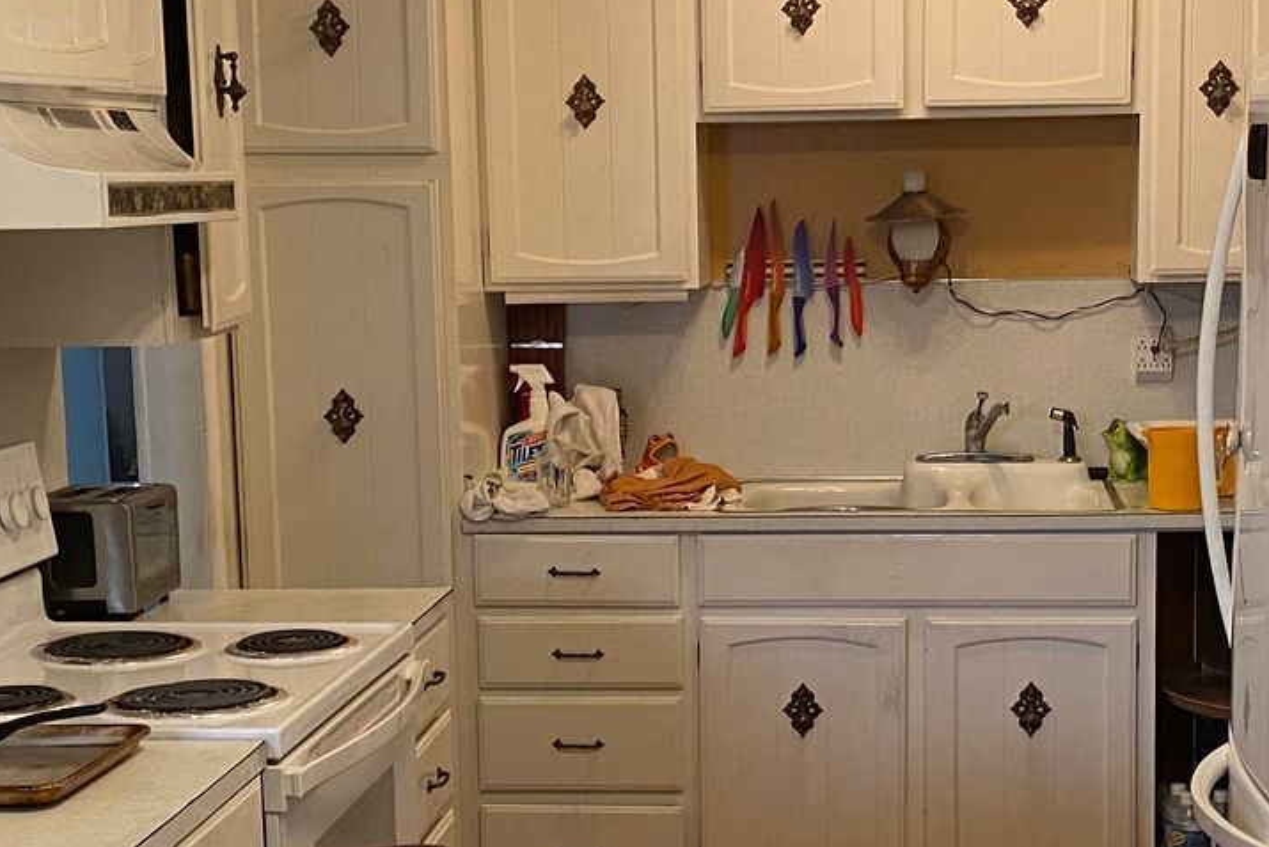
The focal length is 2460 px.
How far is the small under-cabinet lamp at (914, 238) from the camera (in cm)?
533.2
